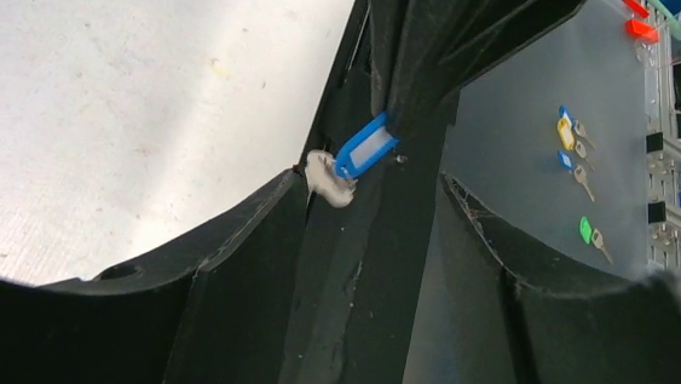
Sweeping sideways from the photo's centre, which direction gets you to the silver key @ (578, 172) before you hit the edge, right or left? Right.
Does the blue tag @ (371, 142) fall short of being as far from the camera as the silver key @ (578, 172)? Yes.
Looking at the front of a transparency of this image, is the silver key @ (578, 172) on the right or left of the blue tag @ (371, 142)? Right.
